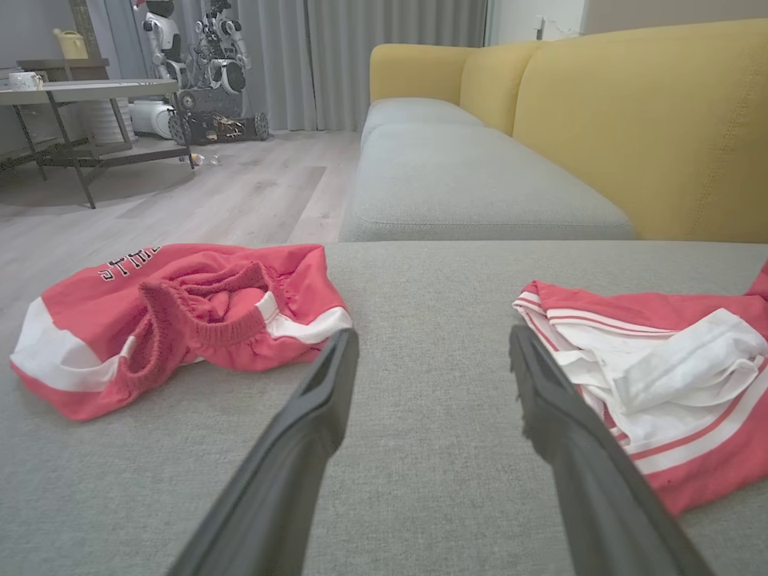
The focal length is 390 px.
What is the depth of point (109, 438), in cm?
23.2
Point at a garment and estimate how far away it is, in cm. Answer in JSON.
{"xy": [276, 306], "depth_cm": 29.6}
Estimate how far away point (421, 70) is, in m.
2.562
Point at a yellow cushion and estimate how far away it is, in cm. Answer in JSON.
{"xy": [493, 70], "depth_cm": 183.4}
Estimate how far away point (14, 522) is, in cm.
19.0
